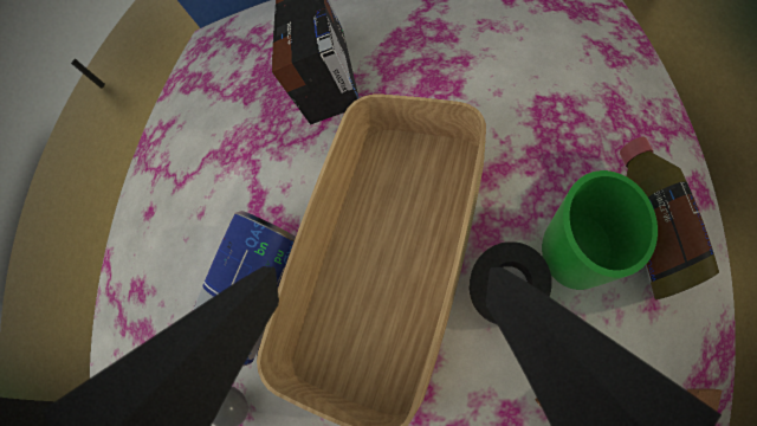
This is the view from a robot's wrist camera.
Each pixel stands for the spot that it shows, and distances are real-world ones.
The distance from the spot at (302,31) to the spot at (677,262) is 0.375 m.
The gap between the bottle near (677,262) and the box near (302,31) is 0.258 m.
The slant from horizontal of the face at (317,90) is 90°.
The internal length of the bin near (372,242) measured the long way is 0.246 m.
